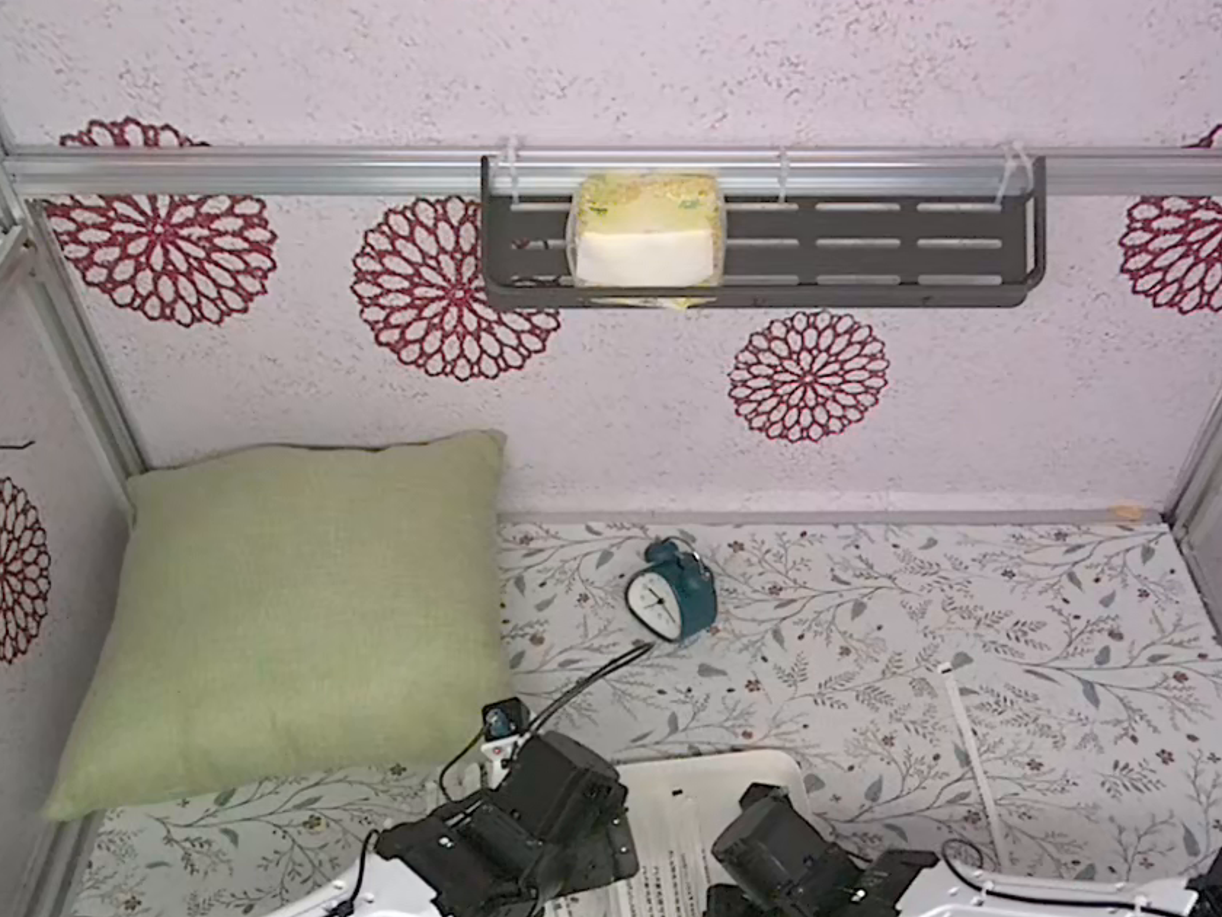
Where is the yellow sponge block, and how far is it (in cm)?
(642, 232), 92.3 cm
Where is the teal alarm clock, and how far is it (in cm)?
(674, 590), 108.3 cm
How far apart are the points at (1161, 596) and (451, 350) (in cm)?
80.4
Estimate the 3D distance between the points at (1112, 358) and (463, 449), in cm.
69.3
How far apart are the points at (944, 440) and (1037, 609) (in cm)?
21.4
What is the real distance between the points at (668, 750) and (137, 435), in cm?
67.4
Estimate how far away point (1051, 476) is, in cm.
125.9
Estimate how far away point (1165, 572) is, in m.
1.20
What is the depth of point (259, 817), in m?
1.01
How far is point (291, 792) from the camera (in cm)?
101.9
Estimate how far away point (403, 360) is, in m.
1.12
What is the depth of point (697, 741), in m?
1.05
